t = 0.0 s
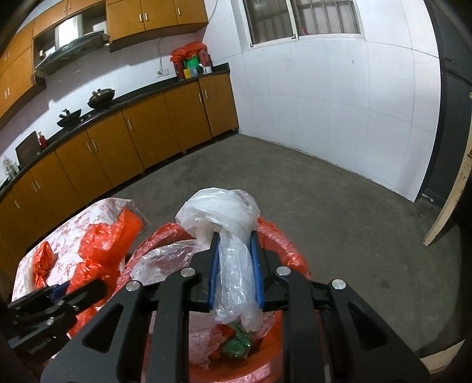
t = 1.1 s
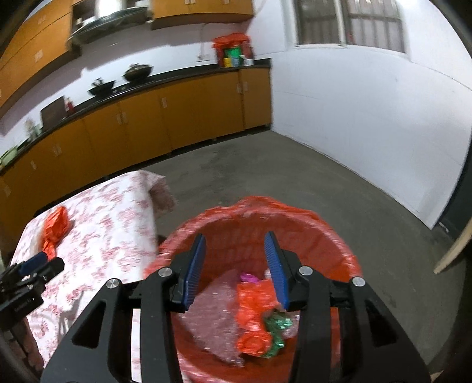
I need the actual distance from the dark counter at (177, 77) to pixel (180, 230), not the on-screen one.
They're about 5.0 ft apart.
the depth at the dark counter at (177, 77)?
4.3 ft from the camera.
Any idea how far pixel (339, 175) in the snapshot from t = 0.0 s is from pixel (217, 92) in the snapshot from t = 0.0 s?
Straight line: 4.7 ft.
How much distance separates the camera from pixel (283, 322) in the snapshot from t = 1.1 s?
Close to 0.9 ft.
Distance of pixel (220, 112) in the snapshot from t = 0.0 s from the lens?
Roughly 6.0 ft from the viewpoint.
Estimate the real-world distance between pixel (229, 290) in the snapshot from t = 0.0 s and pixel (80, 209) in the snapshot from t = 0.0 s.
They're about 6.5 ft apart.
